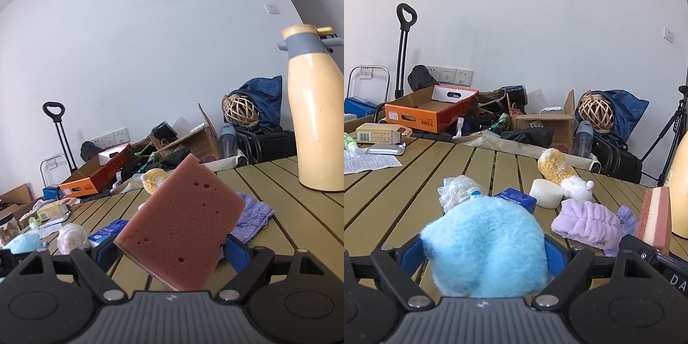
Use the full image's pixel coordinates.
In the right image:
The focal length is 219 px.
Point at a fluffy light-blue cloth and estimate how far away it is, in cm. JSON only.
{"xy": [485, 249], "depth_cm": 11.8}
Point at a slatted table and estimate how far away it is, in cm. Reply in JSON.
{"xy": [347, 205], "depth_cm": 28.3}
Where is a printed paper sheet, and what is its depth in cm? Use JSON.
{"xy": [354, 164], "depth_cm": 40.5}
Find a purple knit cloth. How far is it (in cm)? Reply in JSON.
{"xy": [628, 222], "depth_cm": 33.2}
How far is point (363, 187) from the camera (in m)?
0.335
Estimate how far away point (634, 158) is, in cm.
79.5
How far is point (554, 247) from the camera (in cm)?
11.5
